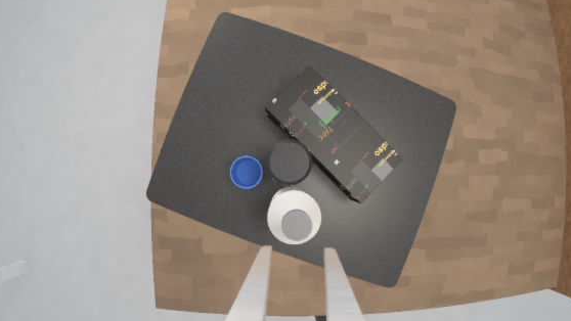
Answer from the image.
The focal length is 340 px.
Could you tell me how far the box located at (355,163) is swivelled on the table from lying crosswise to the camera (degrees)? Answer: 45
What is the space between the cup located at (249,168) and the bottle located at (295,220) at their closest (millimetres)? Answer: 29
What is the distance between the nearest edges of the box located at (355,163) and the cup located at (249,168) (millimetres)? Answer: 57
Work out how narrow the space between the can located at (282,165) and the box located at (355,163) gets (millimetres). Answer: 5
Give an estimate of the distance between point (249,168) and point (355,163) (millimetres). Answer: 162
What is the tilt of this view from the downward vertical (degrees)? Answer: 3
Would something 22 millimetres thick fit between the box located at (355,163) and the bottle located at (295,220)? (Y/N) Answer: Y
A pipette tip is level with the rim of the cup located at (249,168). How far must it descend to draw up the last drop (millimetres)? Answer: 40
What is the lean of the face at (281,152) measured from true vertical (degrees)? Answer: 90
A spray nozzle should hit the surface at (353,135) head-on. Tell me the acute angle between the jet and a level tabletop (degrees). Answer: 90
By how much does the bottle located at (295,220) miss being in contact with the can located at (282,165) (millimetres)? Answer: 6
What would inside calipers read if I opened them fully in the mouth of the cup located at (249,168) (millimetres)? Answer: 42
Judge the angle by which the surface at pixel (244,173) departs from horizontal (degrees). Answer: 0
